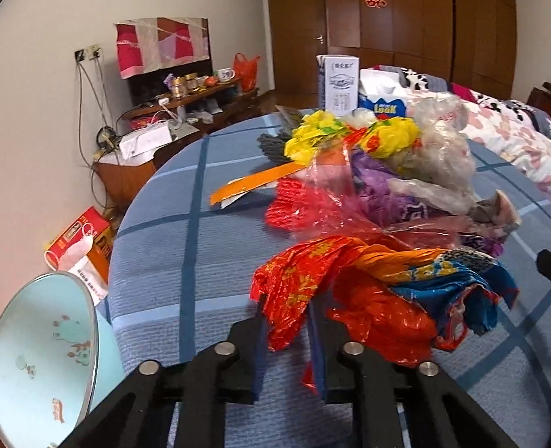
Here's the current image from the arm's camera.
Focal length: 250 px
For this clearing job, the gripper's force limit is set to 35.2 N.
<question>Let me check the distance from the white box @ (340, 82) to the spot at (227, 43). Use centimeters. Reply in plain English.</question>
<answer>The actual distance between the white box @ (340, 82) and the spot at (227, 43) is close to 269.5 cm.</answer>
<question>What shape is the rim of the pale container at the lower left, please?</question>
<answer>Round</answer>
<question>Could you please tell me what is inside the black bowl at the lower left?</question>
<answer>The bowl-like container at the lower left is actually pale whitish-green, not black.</answer>
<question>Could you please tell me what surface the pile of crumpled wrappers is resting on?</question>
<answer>A blue-grey table with lines</answer>
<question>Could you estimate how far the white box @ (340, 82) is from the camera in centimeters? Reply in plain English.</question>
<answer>From the lens, the white box @ (340, 82) is about 32.2 cm away.</answer>
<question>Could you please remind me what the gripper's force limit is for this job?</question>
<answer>35.2 N</answer>
